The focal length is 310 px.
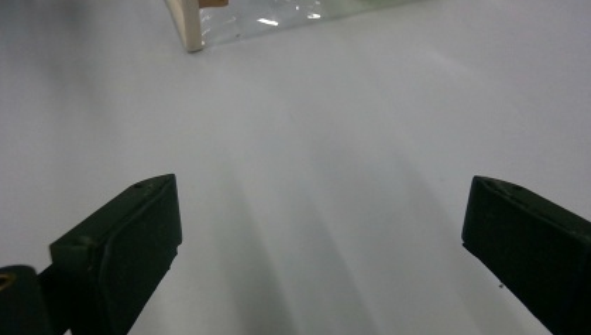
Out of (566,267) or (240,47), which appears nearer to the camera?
(566,267)

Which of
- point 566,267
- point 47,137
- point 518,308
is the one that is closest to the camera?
point 566,267

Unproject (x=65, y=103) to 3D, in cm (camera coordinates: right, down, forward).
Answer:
(-13.2, -3.6, 17.4)

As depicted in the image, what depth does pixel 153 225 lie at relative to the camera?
75 millimetres

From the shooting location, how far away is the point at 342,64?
0.203m

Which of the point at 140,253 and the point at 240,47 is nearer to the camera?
the point at 140,253

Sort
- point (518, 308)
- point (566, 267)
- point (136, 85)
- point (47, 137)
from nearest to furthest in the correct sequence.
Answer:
point (566, 267)
point (518, 308)
point (47, 137)
point (136, 85)

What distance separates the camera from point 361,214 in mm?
156

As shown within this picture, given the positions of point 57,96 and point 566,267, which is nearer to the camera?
point 566,267

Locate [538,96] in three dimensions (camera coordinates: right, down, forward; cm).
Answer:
(16.1, -4.7, 20.3)

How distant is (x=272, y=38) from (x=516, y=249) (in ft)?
0.611

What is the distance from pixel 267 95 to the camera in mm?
187

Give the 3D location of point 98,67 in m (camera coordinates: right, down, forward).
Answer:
(-0.122, -0.062, 0.188)

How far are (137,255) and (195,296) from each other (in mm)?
75

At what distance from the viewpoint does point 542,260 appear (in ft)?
0.226

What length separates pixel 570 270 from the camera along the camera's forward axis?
0.207 ft

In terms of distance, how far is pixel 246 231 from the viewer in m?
0.147

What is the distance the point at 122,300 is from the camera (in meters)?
0.062

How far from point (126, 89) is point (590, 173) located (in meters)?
0.277

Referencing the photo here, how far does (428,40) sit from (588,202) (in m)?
0.140

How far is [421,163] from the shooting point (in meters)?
0.172

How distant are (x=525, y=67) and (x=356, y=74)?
0.124 metres

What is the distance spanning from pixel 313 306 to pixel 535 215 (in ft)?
0.309
